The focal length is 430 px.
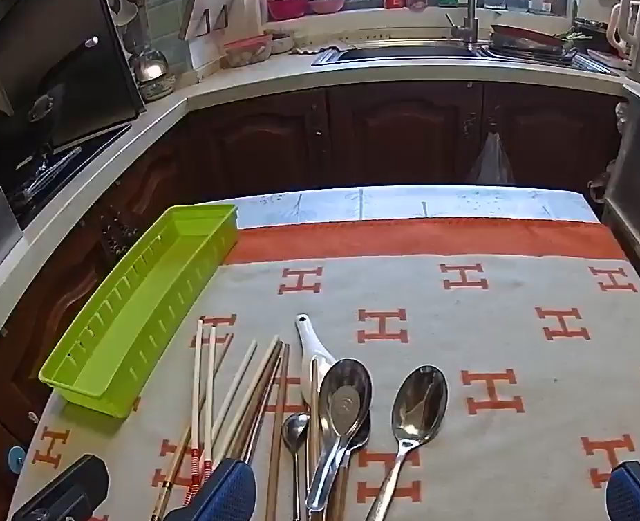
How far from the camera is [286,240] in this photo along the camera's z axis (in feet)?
1.779

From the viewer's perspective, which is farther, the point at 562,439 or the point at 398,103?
the point at 398,103

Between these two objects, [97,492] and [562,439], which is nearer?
[97,492]

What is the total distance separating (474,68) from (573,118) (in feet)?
0.954

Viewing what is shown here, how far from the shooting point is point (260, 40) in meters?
1.213

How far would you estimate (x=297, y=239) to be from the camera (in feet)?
1.768

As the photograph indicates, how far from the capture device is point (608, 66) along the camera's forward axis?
0.951 m

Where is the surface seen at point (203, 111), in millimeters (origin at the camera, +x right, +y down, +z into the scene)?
(-312, -386, 1019)

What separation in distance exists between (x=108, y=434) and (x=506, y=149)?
102.0cm

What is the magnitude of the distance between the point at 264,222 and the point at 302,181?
1.754 feet

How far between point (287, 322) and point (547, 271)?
0.285m

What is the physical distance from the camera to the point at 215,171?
44.11 inches

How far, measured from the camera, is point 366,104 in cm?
97.5

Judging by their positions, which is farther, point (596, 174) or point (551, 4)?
point (551, 4)

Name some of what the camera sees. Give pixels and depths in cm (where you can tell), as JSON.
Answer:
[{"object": "white ceramic spoon", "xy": [312, 351], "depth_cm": 36.1}, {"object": "lime-green slotted tray", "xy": [88, 358], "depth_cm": 43.4}, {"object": "small metal spoon", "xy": [295, 431], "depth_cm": 31.2}, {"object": "sink", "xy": [412, 54]}]

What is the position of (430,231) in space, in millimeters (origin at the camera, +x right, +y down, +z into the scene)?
(134, -37, 507)

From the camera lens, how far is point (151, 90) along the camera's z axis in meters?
1.065

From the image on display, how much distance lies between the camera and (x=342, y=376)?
0.324 m
